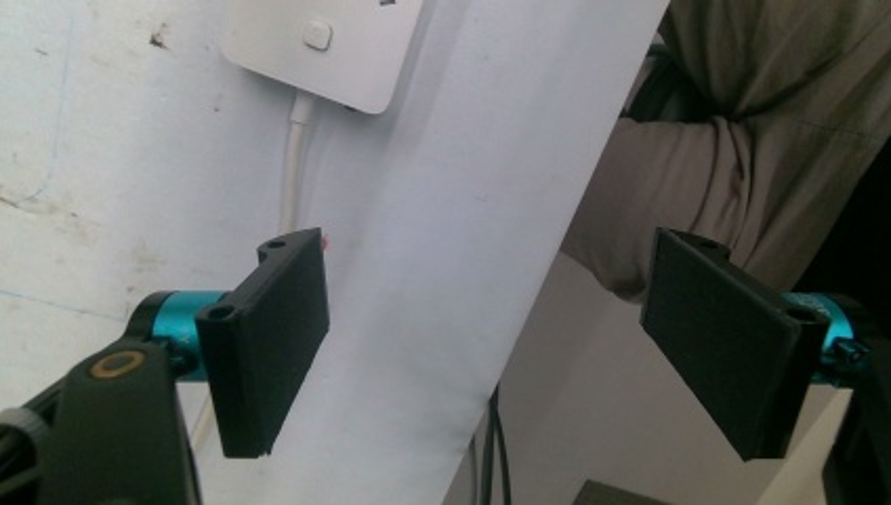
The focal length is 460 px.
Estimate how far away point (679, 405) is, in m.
1.130
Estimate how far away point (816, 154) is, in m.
0.406
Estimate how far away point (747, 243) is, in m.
0.419
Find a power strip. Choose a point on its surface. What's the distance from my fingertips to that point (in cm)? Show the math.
Where the fingertips would meet: pixel (486, 278), depth ≈ 11.2 cm
Power strip: pixel (322, 45), depth ≈ 22.0 cm
Forward = object depth - fingertip depth = 22.0 - 11.2 = 10.8 cm
Right of the fingertips ≈ -6.9 cm
Down from the fingertips ≈ -10.7 cm
Distance = √(forward² + right² + down²) = √(10.8² + (-6.9)² + (-10.7)²) = 16.7 cm
